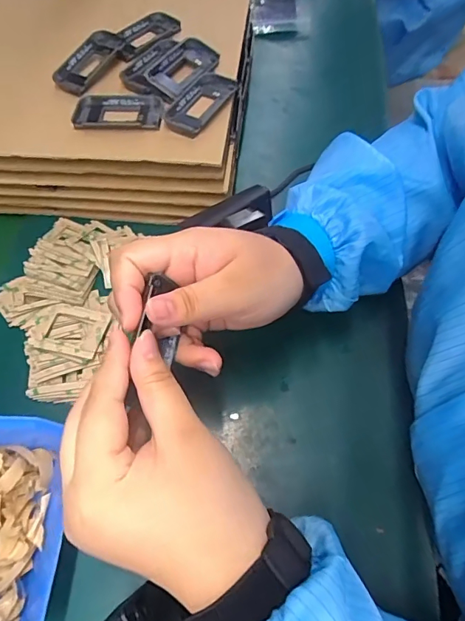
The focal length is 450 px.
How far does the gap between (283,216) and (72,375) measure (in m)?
0.201

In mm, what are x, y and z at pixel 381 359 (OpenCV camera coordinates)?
(123, 40, 367)

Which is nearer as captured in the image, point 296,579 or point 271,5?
point 296,579

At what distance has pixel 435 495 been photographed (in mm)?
266

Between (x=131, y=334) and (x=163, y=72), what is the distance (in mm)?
279

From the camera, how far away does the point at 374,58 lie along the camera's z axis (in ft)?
1.938

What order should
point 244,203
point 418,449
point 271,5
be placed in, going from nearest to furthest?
point 418,449, point 244,203, point 271,5

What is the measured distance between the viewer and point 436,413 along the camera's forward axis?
268mm

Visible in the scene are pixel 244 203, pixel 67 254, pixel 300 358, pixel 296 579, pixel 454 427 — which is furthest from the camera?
pixel 67 254

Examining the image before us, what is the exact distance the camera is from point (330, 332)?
37.0 cm

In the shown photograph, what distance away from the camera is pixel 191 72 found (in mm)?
417

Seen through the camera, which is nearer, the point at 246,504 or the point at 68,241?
the point at 246,504

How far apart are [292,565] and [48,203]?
14.29 inches

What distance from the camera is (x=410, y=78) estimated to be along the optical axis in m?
1.001

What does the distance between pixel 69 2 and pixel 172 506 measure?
51.4cm

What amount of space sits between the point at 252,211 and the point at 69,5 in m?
0.342

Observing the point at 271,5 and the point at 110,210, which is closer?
the point at 110,210

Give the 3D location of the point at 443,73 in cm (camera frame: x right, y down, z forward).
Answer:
(48.4, -54.2, 102.2)

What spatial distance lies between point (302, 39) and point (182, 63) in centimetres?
22.9

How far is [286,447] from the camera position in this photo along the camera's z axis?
1.068ft

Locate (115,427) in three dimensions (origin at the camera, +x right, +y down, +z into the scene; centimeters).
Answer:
(-5.3, 5.3, 20.4)

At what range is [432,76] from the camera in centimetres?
102.0

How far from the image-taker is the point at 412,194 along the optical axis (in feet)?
1.116
